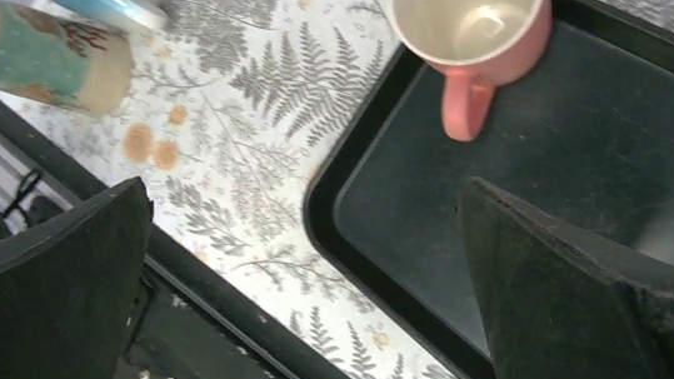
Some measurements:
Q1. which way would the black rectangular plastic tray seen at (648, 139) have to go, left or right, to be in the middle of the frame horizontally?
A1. left

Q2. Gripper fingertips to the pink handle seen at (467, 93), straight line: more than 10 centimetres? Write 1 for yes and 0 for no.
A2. 1

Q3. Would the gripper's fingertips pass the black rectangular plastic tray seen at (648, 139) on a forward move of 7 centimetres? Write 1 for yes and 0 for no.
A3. 0

